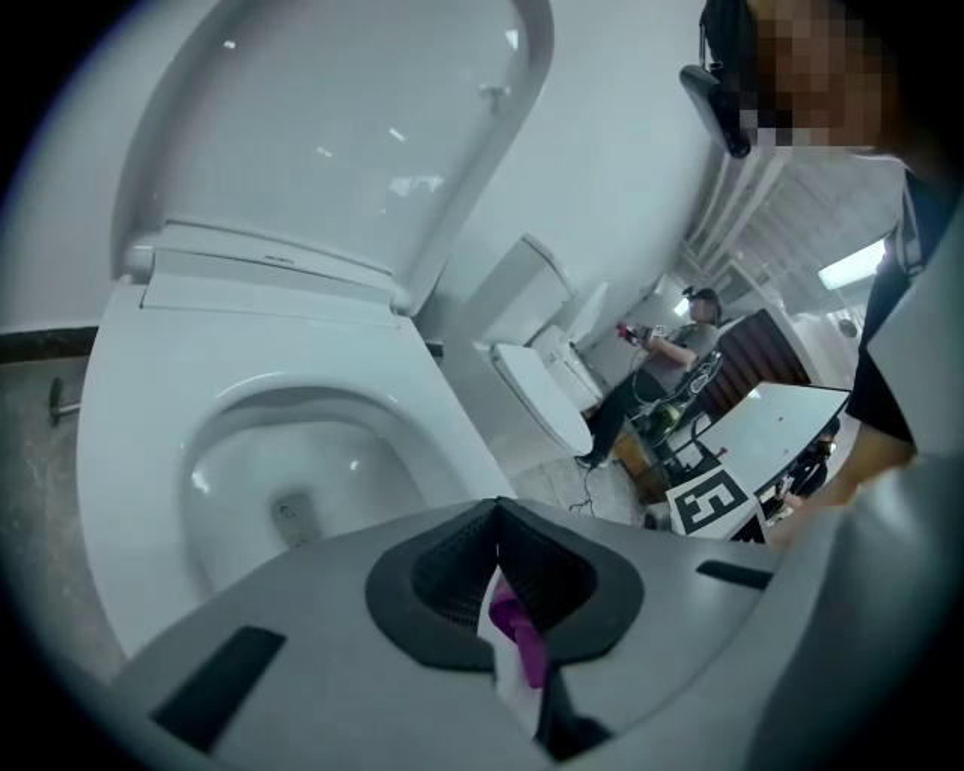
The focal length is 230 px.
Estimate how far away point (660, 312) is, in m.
3.732
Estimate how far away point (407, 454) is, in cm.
29.4
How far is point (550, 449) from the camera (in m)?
0.635
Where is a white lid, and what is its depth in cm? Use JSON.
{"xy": [520, 365], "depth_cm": 71.8}
